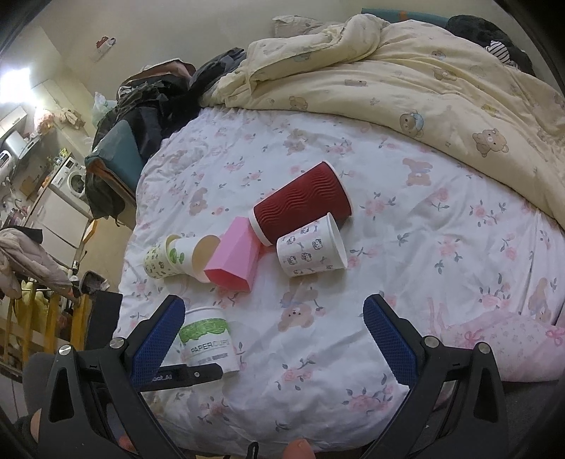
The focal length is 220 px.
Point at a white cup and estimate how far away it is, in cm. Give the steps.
Position in the image: (314, 247)
Endpoints: (302, 227), (318, 272)
Size in the image = sqrt((318 - 302)^2 + (272 - 227)^2) = 48 px
Physical size ≈ 5.5 cm
Distance = focal length * physical size / size in the image = 220 * 5.5 / 48 = 25.2 cm
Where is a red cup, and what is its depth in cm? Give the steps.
Position in the image: (316, 193)
Endpoints: (255, 232), (342, 185)
Size in the image = sqrt((342 - 255)^2 + (232 - 185)^2) = 99 px
Physical size ≈ 12.8 cm
Distance = focal length * physical size / size in the image = 220 * 12.8 / 99 = 28.4 cm
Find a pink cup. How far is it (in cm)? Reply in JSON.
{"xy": [232, 267], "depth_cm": 26.3}
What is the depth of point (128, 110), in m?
0.645
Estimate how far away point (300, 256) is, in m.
0.244
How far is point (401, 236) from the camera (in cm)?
24.7
